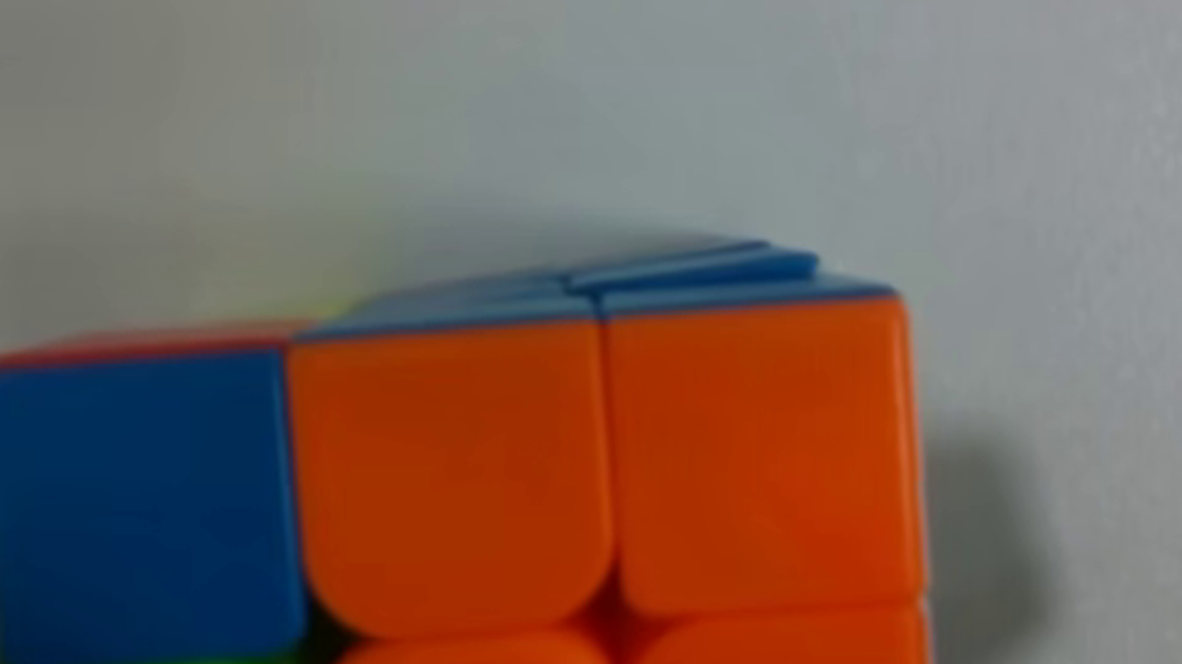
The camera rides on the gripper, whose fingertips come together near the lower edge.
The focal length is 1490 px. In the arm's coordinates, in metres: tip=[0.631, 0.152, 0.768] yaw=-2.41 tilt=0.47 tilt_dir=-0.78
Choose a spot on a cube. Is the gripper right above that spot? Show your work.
Cube: at (606, 533)
Going straight down, the gripper lands at: (634, 634)
Gap right in the image ≈ -0.001 m
Gap up in the image ≈ 0.011 m
Image right, in the arm's axes = (cos(yaw), sin(yaw)) = (cos(-2.41), sin(-2.41)) = (-0.744, -0.668)
Image up, in the arm's axes = (-sin(yaw), cos(yaw)) = (0.668, -0.744)
Move = gap right · image right + gap up · image up = -0.001 · (-0.744, -0.668) + 0.011 · (0.668, -0.744) = (0.008, -0.008) m
New position = tip + move = (0.631, 0.152) + (0.008, -0.008) = (0.639, 0.144) m
Distance to move = √(0.008² + (-0.008)²) = 0.011 m
Lined up (within 0.02 m)? 0.011 < 0.02, so yes
